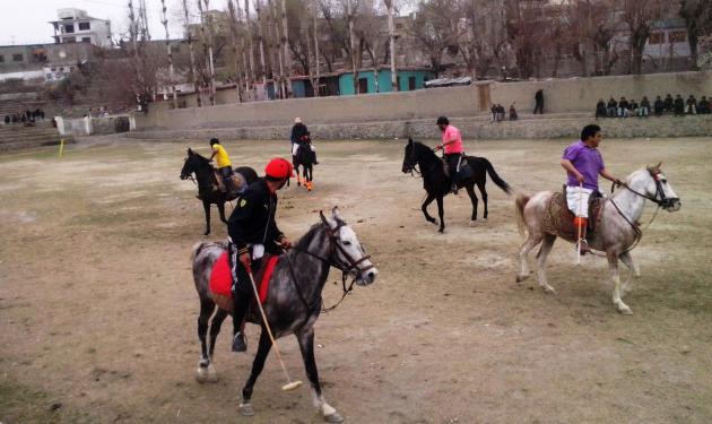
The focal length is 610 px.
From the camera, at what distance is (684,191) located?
13.6m

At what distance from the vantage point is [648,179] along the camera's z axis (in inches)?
300

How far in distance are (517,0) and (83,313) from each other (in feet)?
115

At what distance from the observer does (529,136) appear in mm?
25688

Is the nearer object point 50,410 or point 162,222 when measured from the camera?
point 50,410

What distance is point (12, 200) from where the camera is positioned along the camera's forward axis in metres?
19.4

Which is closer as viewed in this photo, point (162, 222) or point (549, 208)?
point (549, 208)

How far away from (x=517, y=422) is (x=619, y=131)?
69.4 feet

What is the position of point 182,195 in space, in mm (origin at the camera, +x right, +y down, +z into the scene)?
(-5152, -503, 18000)

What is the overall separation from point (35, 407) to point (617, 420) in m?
5.28

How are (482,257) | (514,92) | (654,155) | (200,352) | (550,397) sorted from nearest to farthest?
(550,397)
(200,352)
(482,257)
(654,155)
(514,92)

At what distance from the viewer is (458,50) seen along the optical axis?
4691 centimetres

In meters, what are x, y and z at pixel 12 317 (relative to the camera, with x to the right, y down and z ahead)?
(-4.76, 1.46, 8.41)

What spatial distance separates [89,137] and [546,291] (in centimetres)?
4361

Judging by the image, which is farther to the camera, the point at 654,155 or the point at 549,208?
the point at 654,155

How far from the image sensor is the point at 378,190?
16562 millimetres

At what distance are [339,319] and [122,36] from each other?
238 ft

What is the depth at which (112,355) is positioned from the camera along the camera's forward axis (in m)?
6.90

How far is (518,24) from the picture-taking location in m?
37.8

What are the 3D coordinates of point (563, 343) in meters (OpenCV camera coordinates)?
(2.24, 1.42, 6.56)

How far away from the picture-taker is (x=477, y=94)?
28.0 meters

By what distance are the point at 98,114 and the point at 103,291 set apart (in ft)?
166

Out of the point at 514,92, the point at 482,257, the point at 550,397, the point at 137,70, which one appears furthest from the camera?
the point at 137,70
